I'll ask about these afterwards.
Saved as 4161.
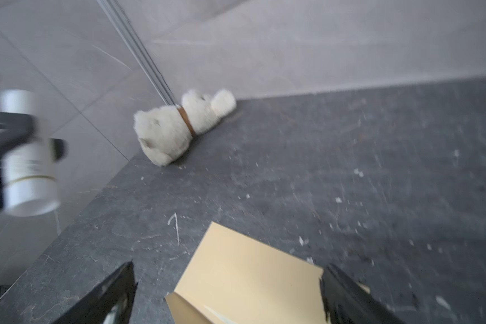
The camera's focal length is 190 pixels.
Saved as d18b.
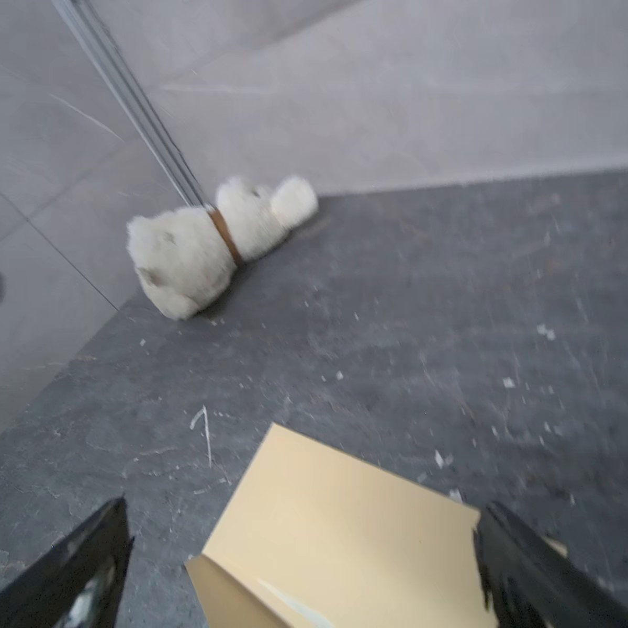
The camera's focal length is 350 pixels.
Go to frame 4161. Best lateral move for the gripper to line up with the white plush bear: left.
